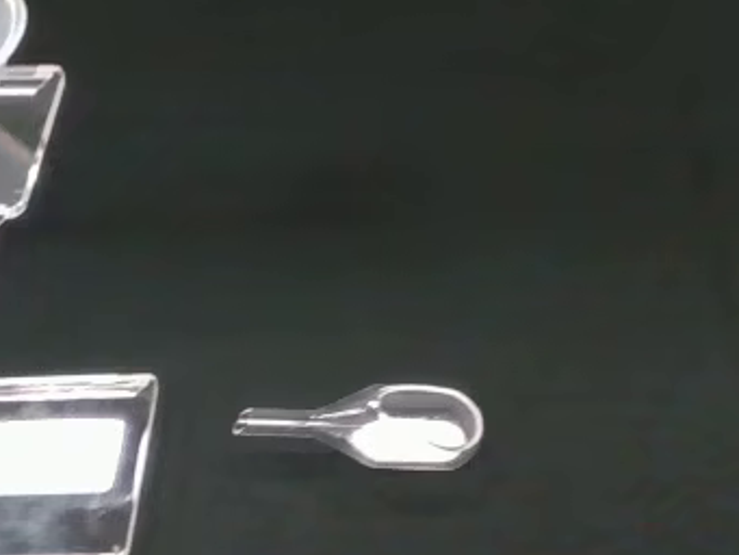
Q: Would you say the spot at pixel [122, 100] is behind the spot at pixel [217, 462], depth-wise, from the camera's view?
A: yes
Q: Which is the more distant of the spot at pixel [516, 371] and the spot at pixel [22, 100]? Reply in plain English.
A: Comparing how far the spot at pixel [516, 371] and the spot at pixel [22, 100] are from the camera, the farther is the spot at pixel [516, 371].
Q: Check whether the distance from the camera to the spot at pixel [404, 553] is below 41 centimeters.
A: no
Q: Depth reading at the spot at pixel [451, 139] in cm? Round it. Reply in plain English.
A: The range from the camera to the spot at pixel [451, 139] is 72 centimeters.
